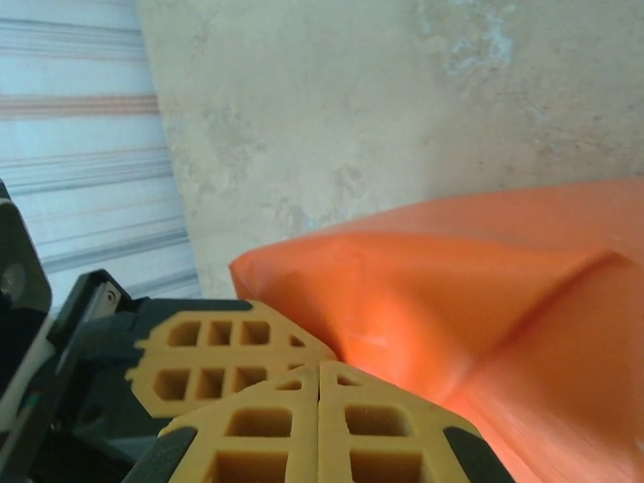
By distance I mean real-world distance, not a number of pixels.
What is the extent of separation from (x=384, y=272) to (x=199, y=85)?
0.470 meters

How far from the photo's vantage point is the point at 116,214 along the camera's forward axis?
62.2 cm

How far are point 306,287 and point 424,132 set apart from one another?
17.1 cm

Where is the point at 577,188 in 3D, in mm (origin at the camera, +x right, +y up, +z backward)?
(121, 24, -185)

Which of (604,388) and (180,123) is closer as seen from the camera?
(604,388)

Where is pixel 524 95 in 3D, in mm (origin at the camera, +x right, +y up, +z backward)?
(111, 78, -213)

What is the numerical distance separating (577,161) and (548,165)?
0.54 inches

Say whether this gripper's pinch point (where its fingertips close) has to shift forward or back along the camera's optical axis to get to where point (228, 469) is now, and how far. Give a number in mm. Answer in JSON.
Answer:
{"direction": "back", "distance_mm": 33}

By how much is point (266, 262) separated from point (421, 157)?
15.8cm

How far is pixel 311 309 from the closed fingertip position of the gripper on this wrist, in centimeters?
4.8

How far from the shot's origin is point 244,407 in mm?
71

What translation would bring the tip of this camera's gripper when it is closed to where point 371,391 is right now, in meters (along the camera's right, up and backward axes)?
(0.009, 0.005, 0.018)

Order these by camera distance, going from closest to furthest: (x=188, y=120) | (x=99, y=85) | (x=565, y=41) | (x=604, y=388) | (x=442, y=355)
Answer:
(x=604, y=388), (x=442, y=355), (x=565, y=41), (x=188, y=120), (x=99, y=85)

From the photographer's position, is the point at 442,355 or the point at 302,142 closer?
the point at 442,355

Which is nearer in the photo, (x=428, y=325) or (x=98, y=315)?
(x=428, y=325)

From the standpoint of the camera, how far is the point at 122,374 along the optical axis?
122 millimetres

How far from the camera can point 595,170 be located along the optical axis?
19.6cm

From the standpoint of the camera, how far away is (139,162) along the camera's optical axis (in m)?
0.644

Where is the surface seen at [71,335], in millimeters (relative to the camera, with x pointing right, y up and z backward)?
(-88, -34, -140)

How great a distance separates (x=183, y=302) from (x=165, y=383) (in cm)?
3.2

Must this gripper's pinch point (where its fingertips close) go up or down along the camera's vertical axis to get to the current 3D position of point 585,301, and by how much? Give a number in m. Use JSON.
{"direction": "up", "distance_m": 0.022}

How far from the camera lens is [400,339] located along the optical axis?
11.0 cm

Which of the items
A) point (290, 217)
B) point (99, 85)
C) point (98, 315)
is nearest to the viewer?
point (98, 315)

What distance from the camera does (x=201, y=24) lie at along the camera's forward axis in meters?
0.461

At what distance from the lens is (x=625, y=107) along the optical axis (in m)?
0.181

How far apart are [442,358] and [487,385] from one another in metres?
0.012

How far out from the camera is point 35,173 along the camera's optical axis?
1.829 feet
